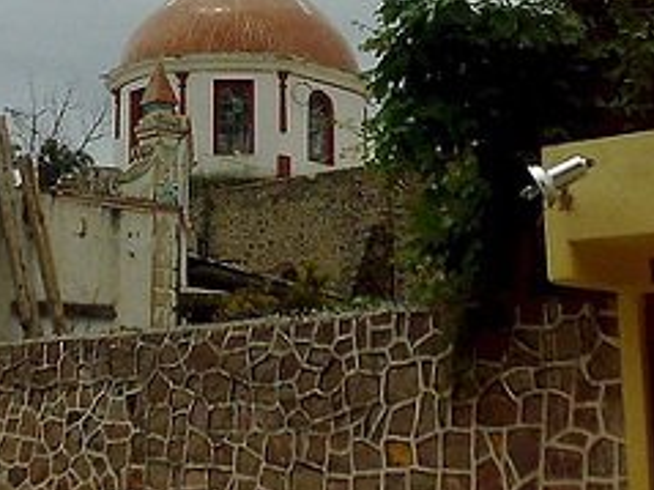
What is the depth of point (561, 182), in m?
7.438
